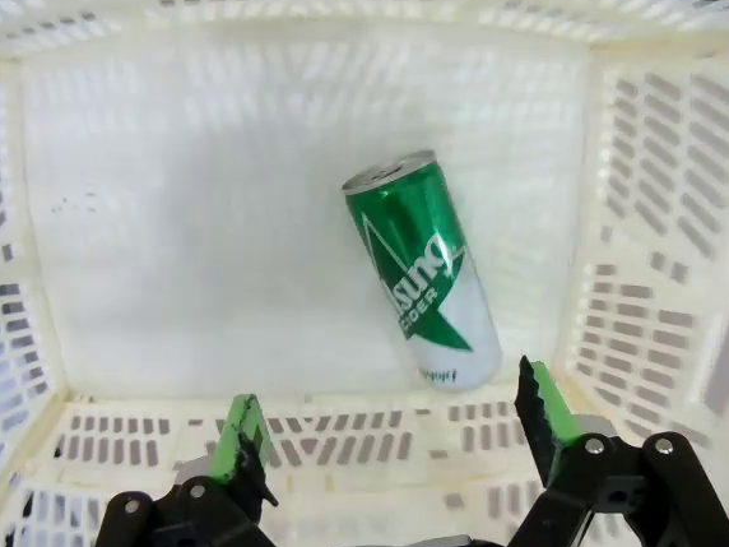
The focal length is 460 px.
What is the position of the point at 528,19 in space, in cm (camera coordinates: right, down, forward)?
(8.4, -13.1, 20.4)

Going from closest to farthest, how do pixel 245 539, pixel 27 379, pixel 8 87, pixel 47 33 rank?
1. pixel 245 539
2. pixel 47 33
3. pixel 8 87
4. pixel 27 379

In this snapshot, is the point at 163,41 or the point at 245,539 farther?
the point at 163,41

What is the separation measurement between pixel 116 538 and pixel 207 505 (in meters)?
0.022

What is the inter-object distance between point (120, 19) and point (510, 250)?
26.2 cm

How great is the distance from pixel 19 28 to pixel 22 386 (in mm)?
210

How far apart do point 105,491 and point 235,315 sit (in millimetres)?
135

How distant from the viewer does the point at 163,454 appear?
9.67 inches

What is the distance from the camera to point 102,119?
0.230 m

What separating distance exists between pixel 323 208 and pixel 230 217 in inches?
2.14

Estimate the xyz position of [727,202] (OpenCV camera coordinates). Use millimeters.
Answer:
(161, -32, 159)

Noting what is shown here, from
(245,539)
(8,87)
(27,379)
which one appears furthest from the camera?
(27,379)

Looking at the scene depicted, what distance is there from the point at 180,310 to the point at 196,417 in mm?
72

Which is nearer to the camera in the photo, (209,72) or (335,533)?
(335,533)

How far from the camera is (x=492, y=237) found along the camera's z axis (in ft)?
0.914

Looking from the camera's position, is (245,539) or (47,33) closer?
(245,539)

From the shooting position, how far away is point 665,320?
20.5cm

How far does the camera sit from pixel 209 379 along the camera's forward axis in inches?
11.56

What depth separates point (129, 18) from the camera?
0.186 meters

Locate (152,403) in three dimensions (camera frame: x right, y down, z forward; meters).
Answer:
(-0.148, 0.090, 0.291)

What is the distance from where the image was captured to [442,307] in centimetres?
23.9

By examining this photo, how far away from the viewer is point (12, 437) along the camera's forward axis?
0.686 ft

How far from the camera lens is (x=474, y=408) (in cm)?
29.4
